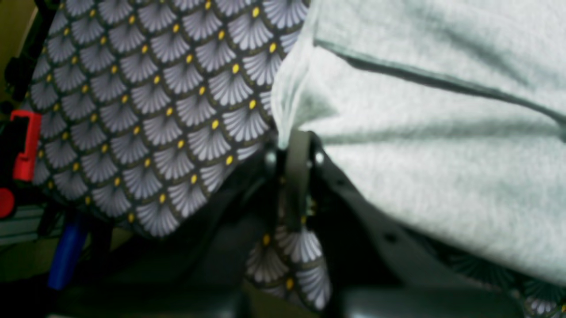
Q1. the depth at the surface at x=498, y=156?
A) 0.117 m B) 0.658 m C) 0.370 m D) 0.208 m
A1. A) 0.117 m

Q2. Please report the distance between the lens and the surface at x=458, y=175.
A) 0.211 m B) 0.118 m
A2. B) 0.118 m

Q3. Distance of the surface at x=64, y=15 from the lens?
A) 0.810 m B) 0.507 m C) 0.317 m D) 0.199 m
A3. D) 0.199 m

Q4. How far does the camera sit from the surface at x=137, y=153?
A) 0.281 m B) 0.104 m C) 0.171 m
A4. C) 0.171 m

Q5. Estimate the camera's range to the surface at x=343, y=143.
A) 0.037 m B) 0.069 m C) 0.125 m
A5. C) 0.125 m

